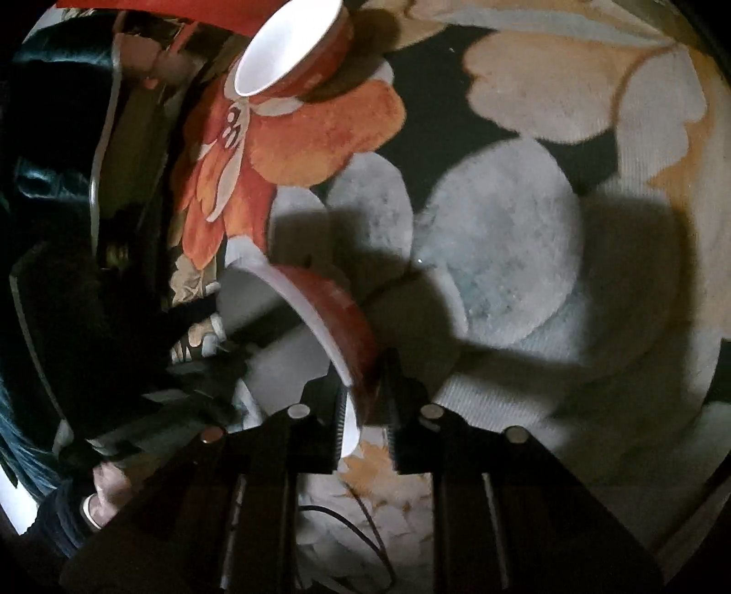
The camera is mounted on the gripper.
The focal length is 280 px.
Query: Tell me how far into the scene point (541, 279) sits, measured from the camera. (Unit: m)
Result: 0.105 metres
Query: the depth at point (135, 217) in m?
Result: 0.406 metres
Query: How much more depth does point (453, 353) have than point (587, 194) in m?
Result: 0.041 metres
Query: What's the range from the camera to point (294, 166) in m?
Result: 0.187 metres
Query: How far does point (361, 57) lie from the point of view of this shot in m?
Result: 0.151 metres
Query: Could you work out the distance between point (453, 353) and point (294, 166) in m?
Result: 0.164 metres
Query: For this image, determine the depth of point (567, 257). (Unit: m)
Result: 0.098 metres
